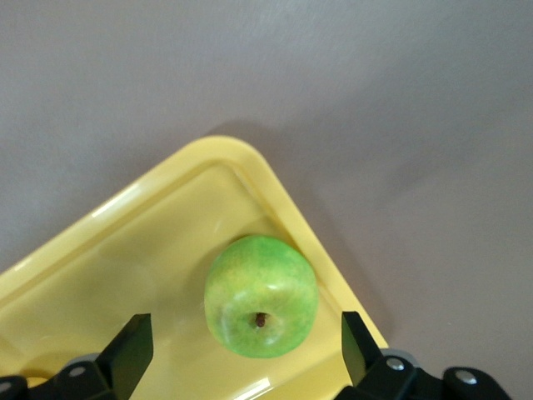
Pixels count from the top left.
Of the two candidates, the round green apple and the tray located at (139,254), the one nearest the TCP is the round green apple.
